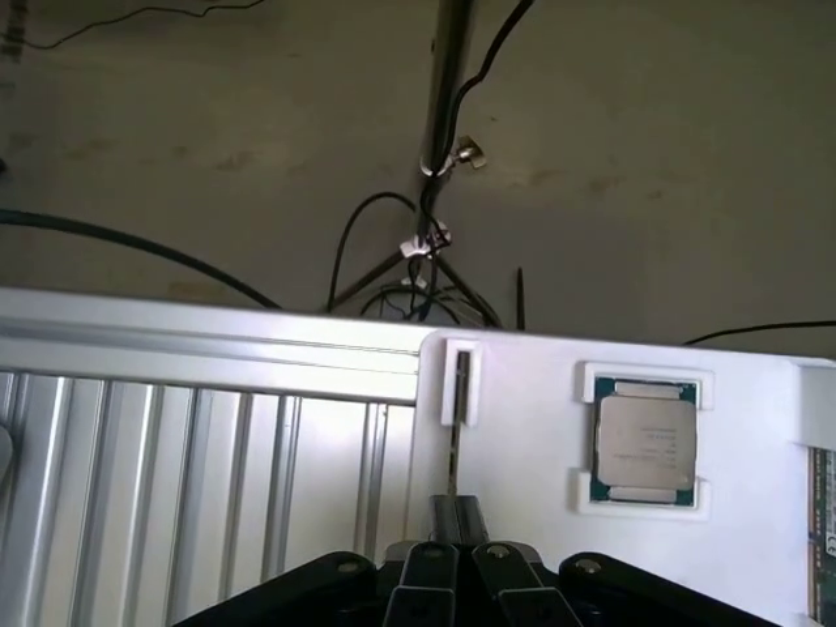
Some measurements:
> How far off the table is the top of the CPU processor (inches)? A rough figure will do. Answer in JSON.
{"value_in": 1}
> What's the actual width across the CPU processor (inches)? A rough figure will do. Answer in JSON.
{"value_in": 2}
